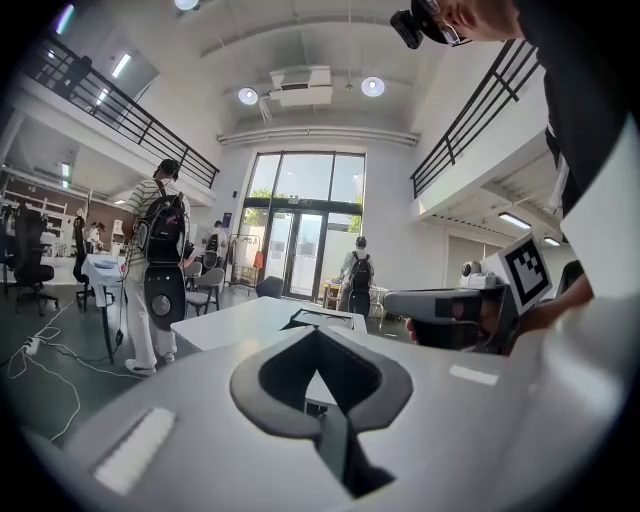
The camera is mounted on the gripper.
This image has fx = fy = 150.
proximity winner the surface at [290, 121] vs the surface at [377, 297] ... the surface at [377, 297]
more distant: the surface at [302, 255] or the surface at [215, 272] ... the surface at [302, 255]
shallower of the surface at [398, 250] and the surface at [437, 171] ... the surface at [437, 171]
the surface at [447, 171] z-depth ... 196 cm
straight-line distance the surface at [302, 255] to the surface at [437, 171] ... 380 cm
